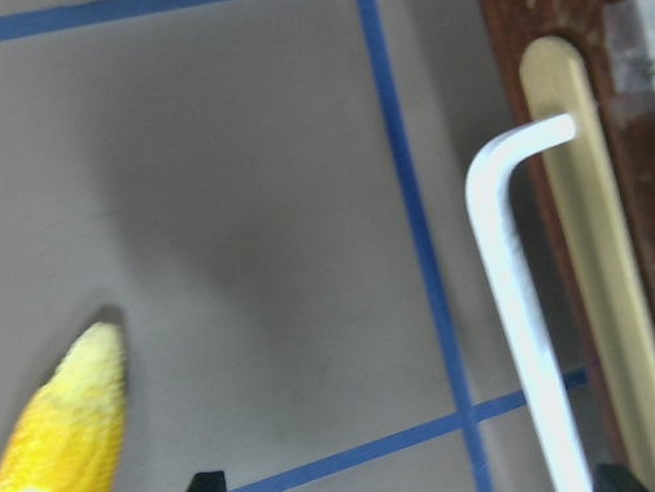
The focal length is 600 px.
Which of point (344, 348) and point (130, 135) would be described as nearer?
point (130, 135)

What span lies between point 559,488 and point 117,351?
7.51 inches

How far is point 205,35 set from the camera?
0.284 meters

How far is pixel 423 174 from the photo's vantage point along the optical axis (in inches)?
12.20

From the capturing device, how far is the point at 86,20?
0.274 m

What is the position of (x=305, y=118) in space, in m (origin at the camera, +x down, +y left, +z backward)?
(-0.062, 0.011, -0.296)

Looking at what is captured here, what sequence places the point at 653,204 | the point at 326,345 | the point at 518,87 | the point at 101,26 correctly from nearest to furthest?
the point at 653,204, the point at 518,87, the point at 101,26, the point at 326,345

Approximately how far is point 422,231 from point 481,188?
5.86 inches

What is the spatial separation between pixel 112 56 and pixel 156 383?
15.3 centimetres

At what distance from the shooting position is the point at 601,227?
0.551 ft

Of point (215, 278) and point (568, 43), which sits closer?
point (568, 43)

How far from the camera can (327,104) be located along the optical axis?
0.976ft

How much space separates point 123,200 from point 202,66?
2.83 inches

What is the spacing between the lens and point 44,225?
27.8cm

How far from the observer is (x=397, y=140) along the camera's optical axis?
305 mm

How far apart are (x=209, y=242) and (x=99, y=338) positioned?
0.065m

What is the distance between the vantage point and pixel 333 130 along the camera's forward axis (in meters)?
0.299

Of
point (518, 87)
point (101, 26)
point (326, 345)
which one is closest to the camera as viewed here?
point (518, 87)

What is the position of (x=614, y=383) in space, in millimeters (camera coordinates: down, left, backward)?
(46, -95, -194)

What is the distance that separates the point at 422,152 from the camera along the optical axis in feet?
1.013

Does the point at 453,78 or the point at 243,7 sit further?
the point at 453,78

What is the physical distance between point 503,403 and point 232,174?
0.633 ft

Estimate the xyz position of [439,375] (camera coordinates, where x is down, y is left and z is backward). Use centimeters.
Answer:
(7.0, -6.0, -32.2)
